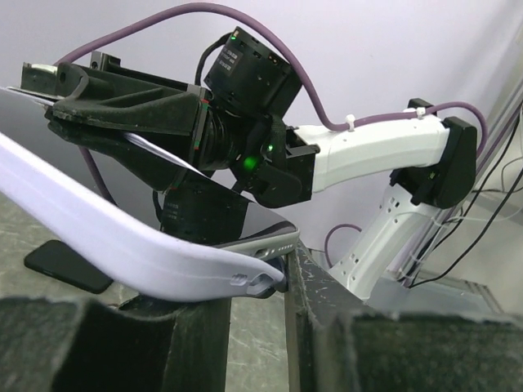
Say the depth of the flat black slab at (65, 265). Measure in centimeters. Just the number.
Answer:
63.4
which one is more distant pixel (519, 307) or the case at (78, 221)
Answer:
pixel (519, 307)
Next, the distance between the flat black slab at (65, 265) and pixel (305, 205). Measure in centimeters. Just the number.
Answer:
50.4
